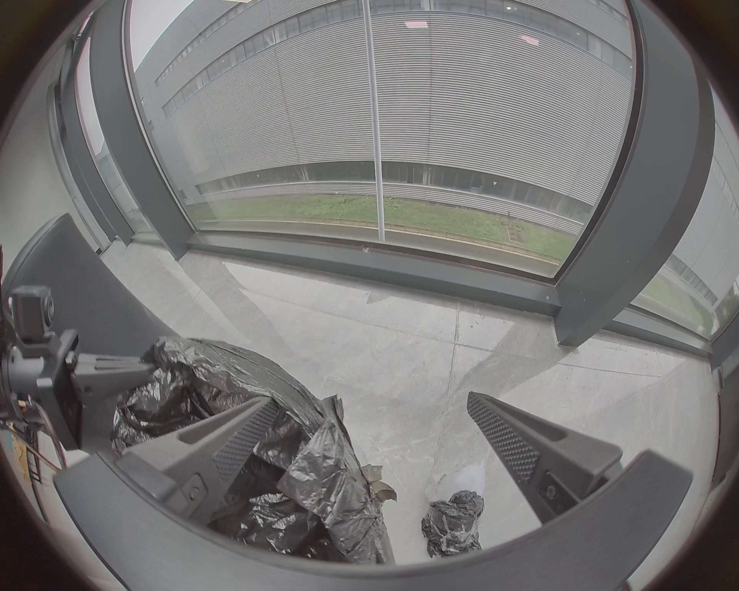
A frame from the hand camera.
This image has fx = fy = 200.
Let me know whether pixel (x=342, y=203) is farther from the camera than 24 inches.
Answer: no
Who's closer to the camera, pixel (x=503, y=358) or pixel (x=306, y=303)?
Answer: pixel (x=503, y=358)
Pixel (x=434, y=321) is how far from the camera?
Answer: 16.7 inches
